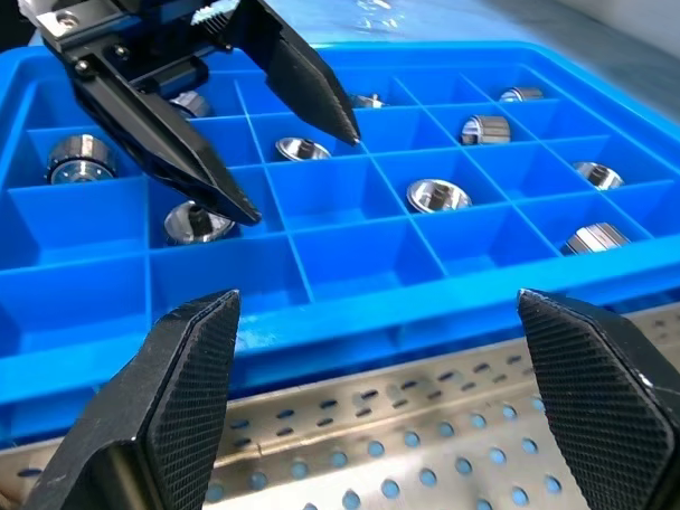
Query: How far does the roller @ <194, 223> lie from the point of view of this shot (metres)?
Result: 0.187 metres
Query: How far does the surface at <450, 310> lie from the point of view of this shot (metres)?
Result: 0.137 metres
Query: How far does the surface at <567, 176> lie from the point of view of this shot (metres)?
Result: 0.244 metres
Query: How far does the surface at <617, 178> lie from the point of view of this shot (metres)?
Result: 0.257 metres
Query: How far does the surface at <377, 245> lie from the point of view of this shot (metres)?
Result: 0.198 metres
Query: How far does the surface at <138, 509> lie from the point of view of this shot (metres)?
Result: 0.059 metres
